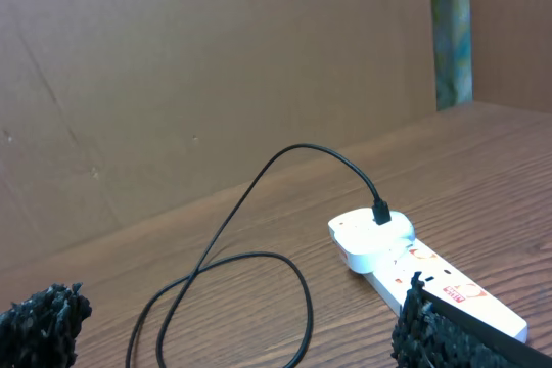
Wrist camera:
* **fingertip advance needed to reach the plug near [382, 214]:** 19.5 centimeters
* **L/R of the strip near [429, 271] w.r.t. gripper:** right
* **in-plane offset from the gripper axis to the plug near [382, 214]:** right by 12.8 centimeters, then down by 8.2 centimeters
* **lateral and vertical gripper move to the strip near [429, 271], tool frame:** right by 16.1 centimeters, then down by 11.7 centimeters
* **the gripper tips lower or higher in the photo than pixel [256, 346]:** higher
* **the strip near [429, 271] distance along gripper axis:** 15.7 centimeters
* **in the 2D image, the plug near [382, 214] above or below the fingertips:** above
